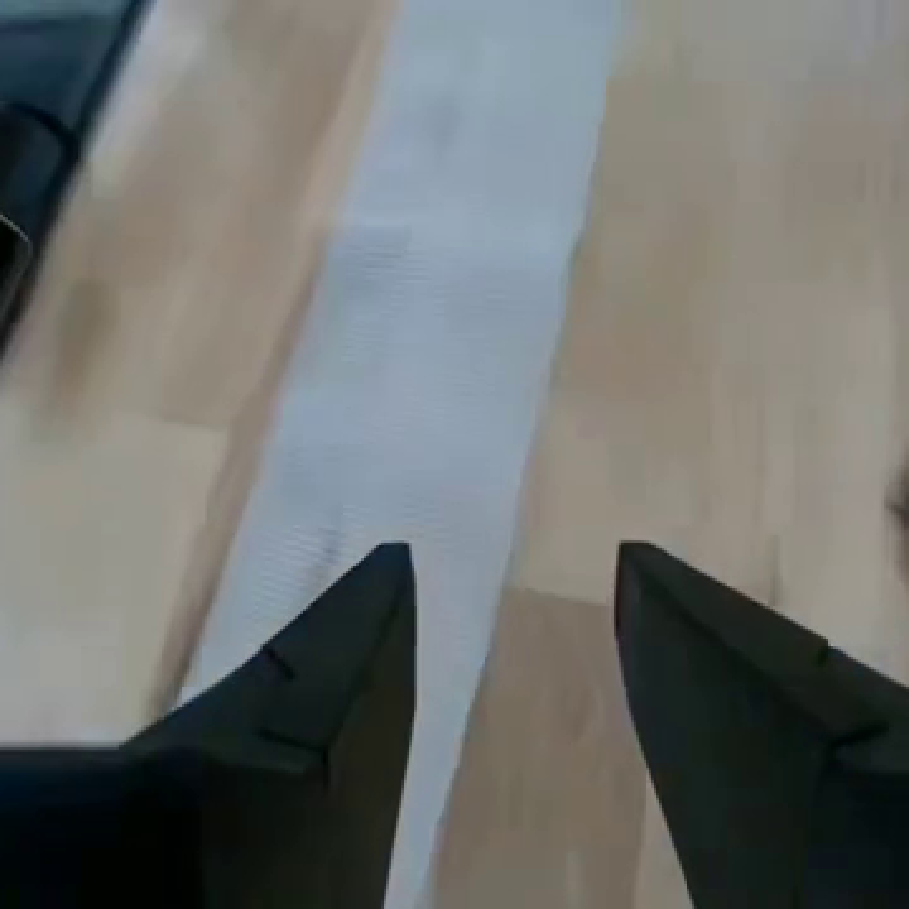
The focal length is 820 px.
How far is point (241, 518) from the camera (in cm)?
22.8
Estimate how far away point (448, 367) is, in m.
0.23
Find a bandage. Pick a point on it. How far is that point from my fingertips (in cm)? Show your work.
Where the fingertips would meet: pixel (520, 588), depth ≈ 10.9 cm
Bandage: pixel (445, 332), depth ≈ 23.4 cm
Ahead = object depth - fingertip depth = 23.4 - 10.9 = 12.5 cm
Right of the fingertips ≈ -0.9 cm
Down from the fingertips ≈ -5.2 cm
Distance = √(ahead² + right² + down²) = √(12.5² + (-0.9)² + (-5.2)²) = 13.6 cm
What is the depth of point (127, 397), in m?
0.25
